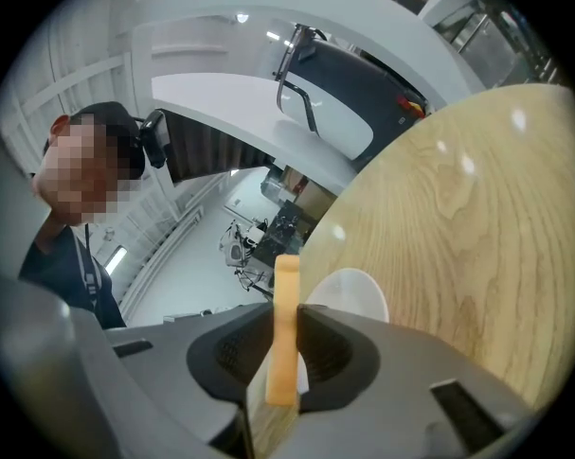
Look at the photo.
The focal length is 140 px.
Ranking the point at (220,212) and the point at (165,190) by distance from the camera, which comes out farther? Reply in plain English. Between the point at (220,212) and the point at (165,190), the more distant from the lens is the point at (220,212).
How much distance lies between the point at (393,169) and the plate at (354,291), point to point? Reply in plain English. The point at (393,169) and the plate at (354,291) sit about 20.0 centimeters from each other.
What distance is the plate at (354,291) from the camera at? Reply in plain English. From where the picture was taken, the plate at (354,291) is about 14.1 centimeters away.
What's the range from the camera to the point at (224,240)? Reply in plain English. From the lens, the point at (224,240) is about 109.9 centimeters away.
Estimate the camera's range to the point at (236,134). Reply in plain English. The range from the camera to the point at (236,134) is 92.3 centimeters.
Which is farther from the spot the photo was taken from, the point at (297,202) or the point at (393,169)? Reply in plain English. From the camera's viewpoint, the farther of the point at (297,202) and the point at (393,169) is the point at (297,202).
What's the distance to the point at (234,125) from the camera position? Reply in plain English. Seen from the camera, the point at (234,125) lies at a depth of 87.0 centimeters.
